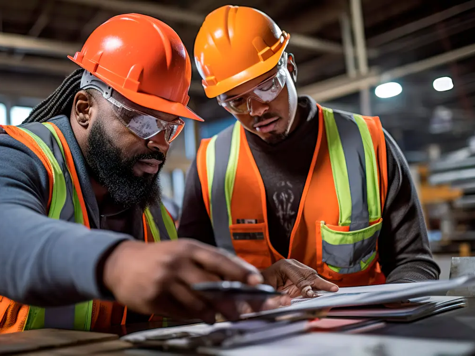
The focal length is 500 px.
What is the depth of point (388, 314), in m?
1.054
